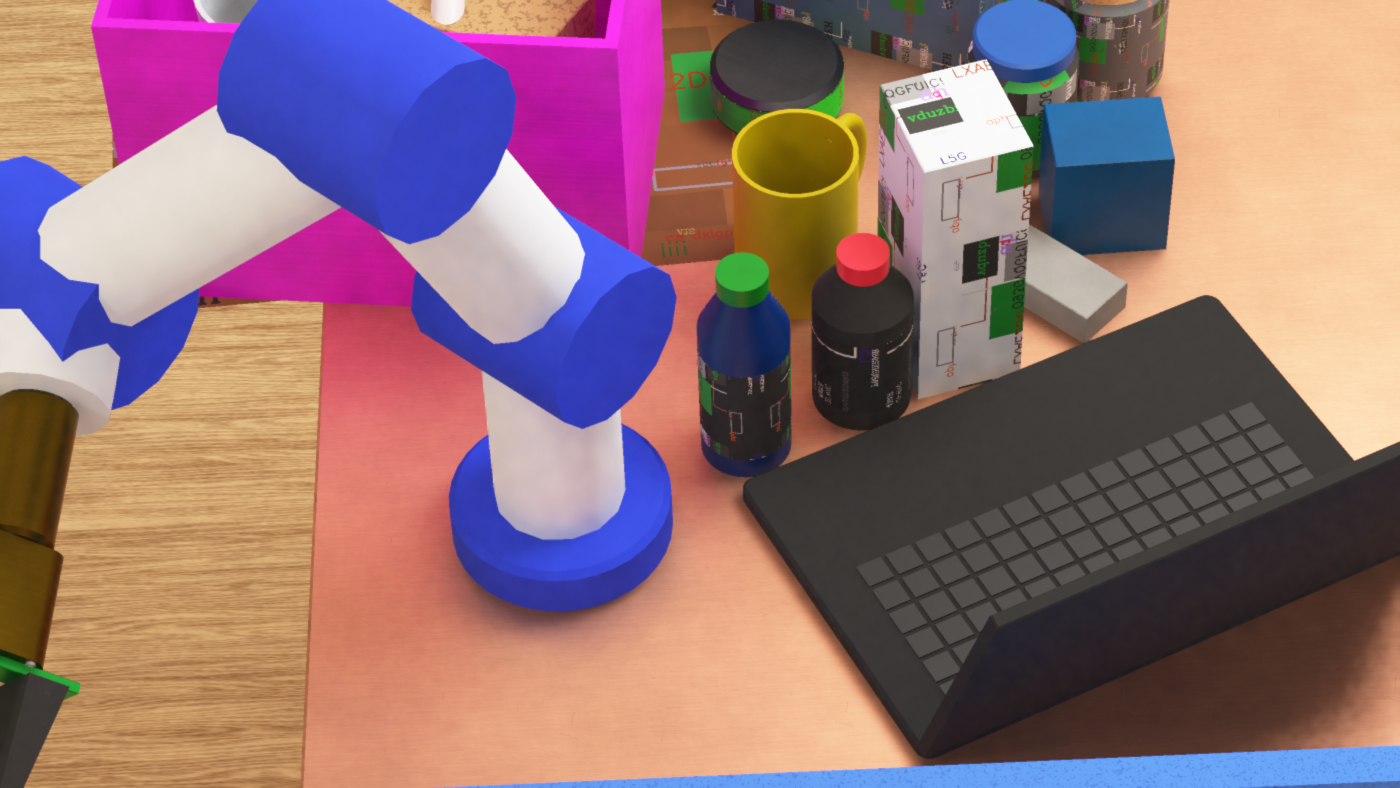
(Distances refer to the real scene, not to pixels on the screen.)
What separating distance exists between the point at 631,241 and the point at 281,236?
42.8cm

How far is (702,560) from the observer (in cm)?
207.9

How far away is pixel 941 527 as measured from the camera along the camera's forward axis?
2.075 meters

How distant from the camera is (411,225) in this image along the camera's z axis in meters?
1.718

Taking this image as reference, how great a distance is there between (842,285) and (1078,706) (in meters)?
0.276

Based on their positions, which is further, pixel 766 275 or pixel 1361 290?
pixel 1361 290

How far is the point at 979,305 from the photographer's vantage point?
83.13 inches

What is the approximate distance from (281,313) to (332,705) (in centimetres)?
118.5

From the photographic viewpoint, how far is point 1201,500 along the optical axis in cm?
208.2

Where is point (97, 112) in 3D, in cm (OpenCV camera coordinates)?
(-55.2, -25.8, 334.1)

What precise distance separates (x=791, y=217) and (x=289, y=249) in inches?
12.01

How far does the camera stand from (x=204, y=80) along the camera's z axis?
2.091 metres

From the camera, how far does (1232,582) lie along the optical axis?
1.939 metres

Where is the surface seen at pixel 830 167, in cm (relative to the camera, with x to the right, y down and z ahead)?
(7.9, -13.6, 219.6)

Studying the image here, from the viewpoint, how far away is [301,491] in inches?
119.26

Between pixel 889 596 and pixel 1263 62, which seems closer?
pixel 889 596

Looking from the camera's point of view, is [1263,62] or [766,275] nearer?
[766,275]
